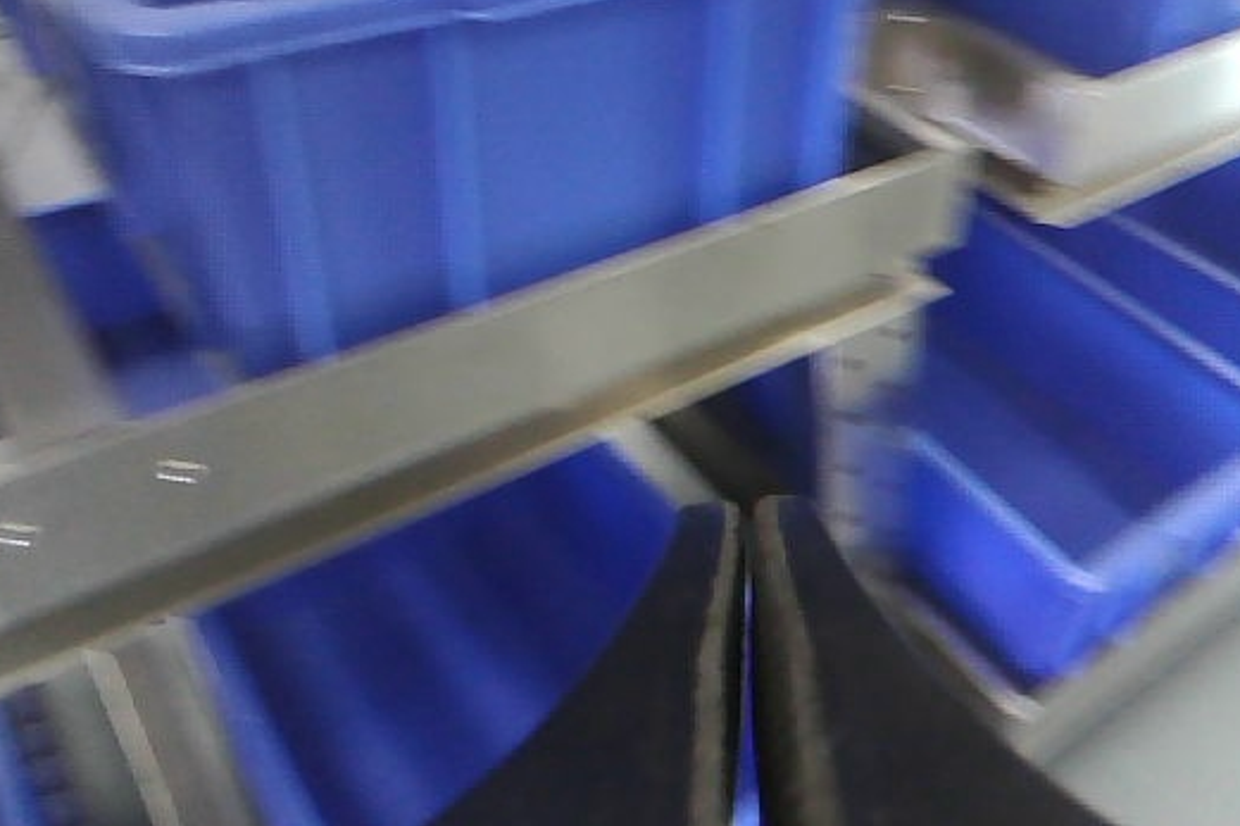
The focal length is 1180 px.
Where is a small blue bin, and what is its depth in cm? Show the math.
Location: (1091, 455)
Opposite edges: (960, 622), (1155, 323)
Apparent size = √((1155 - 960)² + (622 - 323)²) = 357 px
Real size ≈ 36.0 cm
Depth = focal length · real size / apparent size = 1180 · 36.0 / 357 = 119.0 cm
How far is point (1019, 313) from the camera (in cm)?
129.8
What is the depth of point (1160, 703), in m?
1.333
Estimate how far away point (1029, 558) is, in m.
0.970
